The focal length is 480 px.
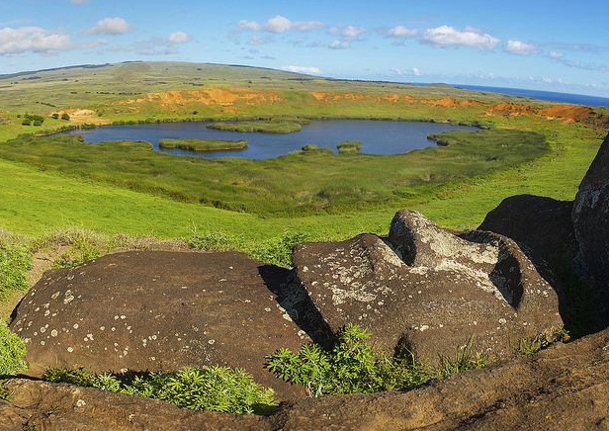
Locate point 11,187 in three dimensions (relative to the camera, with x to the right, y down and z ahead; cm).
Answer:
(-3180, -306, 5163)

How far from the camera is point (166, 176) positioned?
68608 mm

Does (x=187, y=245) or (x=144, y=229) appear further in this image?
(x=144, y=229)

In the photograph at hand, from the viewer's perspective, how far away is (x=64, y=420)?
23.4ft

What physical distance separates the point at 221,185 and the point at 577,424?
58791 millimetres

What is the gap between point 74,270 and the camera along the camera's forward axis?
13.9 m

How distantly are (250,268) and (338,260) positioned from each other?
127 inches

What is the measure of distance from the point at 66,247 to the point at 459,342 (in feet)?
46.3

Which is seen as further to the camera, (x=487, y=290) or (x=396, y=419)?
(x=487, y=290)

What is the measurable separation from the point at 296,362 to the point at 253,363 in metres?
0.95

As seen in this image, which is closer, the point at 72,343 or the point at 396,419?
the point at 396,419

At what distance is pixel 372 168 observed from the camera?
7722cm

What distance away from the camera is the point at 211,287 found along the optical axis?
13.0 meters

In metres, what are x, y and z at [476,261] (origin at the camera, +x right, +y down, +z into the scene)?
(4.45, 1.19, 12.38)

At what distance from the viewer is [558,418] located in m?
7.01

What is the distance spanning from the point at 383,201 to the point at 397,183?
1131cm

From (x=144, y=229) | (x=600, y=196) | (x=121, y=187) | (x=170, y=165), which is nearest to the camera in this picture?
(x=600, y=196)

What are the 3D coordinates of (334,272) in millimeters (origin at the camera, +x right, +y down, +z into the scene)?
(758, 1429, 11997)

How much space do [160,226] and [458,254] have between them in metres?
31.5

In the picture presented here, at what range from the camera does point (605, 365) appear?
819 cm

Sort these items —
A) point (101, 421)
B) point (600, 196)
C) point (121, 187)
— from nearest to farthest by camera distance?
point (101, 421), point (600, 196), point (121, 187)

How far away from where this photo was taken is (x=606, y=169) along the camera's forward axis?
14.4 metres

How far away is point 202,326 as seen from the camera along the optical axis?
37.5ft
